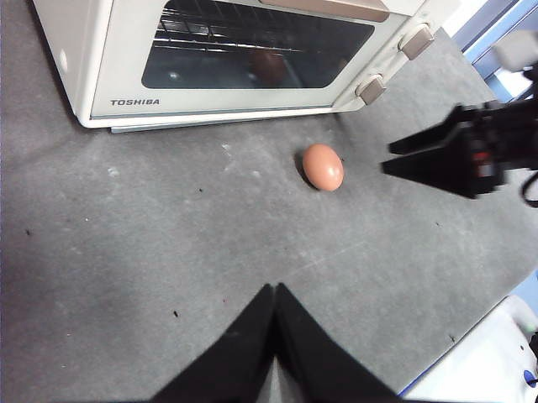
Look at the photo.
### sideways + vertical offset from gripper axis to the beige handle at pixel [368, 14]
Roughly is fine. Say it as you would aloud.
right: seven centimetres / up: ten centimetres

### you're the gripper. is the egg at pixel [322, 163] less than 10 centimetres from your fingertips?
no

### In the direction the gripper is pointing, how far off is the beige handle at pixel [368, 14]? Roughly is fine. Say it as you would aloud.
twenty-three centimetres

